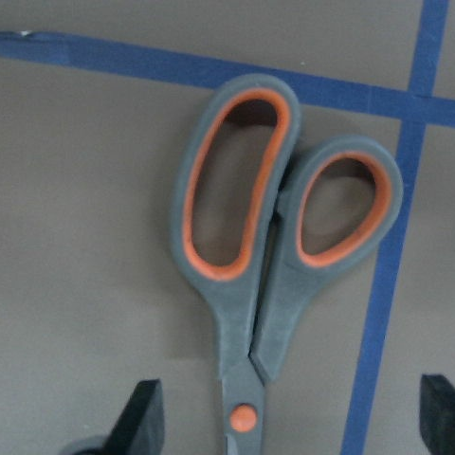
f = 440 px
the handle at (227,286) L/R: left
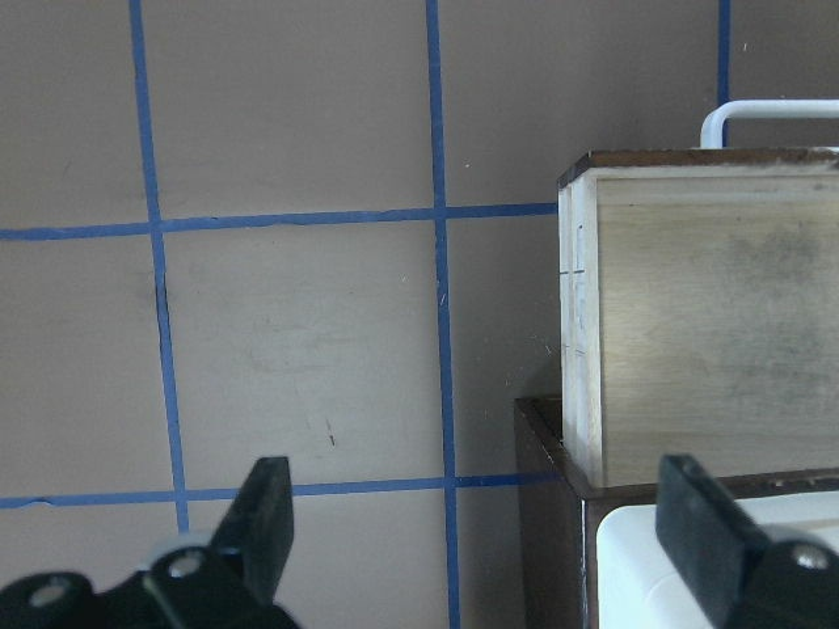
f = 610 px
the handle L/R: right
